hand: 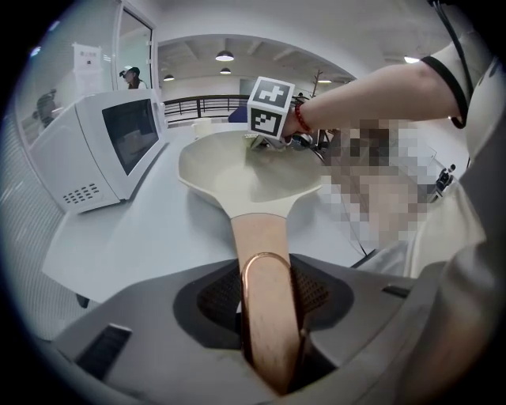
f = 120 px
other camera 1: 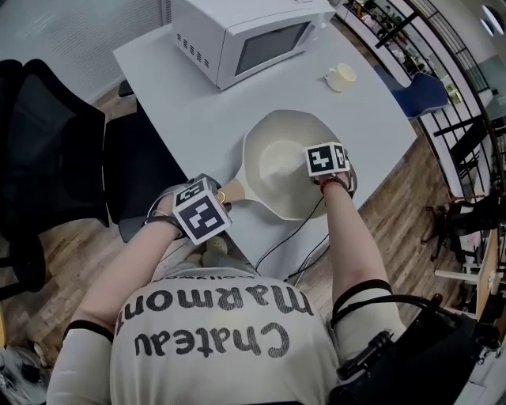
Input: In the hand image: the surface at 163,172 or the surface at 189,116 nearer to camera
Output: The surface at 163,172.
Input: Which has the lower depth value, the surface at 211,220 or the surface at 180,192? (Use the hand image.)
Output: The surface at 211,220.
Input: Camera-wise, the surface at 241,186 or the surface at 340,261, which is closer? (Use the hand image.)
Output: The surface at 340,261.
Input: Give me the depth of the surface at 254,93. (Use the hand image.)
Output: 15.5 centimetres.
